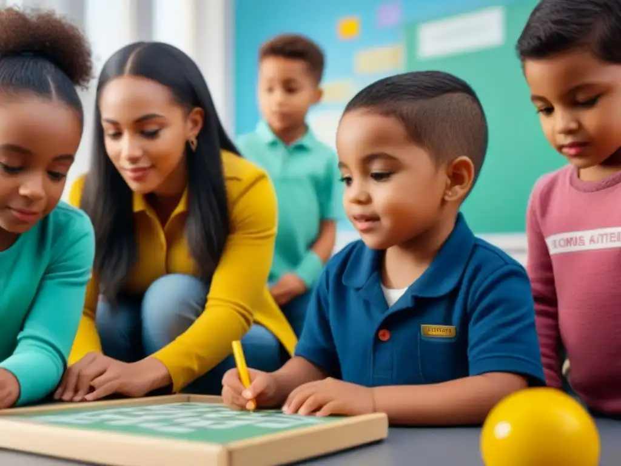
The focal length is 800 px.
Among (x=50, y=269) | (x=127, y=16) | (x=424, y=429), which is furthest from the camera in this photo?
(x=127, y=16)

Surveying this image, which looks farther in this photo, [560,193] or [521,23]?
[521,23]

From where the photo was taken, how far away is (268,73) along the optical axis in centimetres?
230

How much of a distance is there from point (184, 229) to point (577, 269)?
0.65m

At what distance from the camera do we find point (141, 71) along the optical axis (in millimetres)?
1295

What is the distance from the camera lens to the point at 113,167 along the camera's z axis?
137cm

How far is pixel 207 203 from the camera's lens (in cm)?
135

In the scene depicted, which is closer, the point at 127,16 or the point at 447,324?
the point at 447,324

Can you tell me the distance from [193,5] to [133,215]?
1.44 meters

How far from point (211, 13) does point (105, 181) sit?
155 centimetres

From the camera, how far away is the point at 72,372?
3.47 feet

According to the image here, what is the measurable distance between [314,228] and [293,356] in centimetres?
113

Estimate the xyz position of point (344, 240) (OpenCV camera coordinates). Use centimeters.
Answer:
(12, 3, 275)

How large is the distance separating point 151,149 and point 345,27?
1.60 meters

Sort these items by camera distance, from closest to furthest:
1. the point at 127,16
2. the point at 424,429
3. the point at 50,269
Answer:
the point at 424,429 → the point at 50,269 → the point at 127,16

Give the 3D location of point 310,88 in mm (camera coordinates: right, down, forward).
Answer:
(1, -420, 2312)

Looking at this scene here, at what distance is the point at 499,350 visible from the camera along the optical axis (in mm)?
881

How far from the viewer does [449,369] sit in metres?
0.94

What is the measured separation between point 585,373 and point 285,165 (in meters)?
1.27

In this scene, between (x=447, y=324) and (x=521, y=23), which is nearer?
(x=447, y=324)

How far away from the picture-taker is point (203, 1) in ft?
8.87

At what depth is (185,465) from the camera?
2.04 feet

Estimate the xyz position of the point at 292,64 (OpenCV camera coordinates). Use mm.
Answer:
(-52, -485, 2297)
